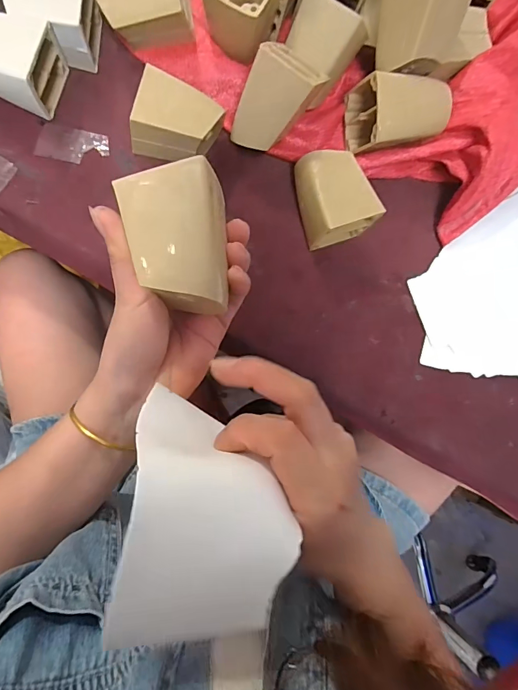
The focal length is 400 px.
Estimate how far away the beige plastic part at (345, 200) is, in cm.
36.6
